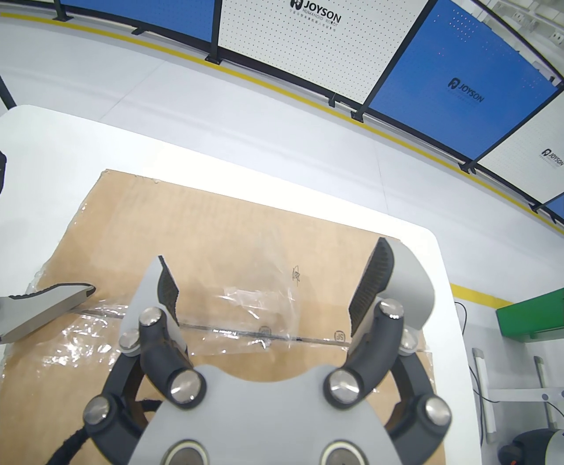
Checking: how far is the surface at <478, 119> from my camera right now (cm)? approx. 193.0 centimeters
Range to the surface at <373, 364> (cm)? approx. 6.4 centimeters
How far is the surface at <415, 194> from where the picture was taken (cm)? approx. 178.2 centimeters
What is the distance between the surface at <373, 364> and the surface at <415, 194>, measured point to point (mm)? approx. 2117 millimeters
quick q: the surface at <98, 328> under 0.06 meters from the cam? no
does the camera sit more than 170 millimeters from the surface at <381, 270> no
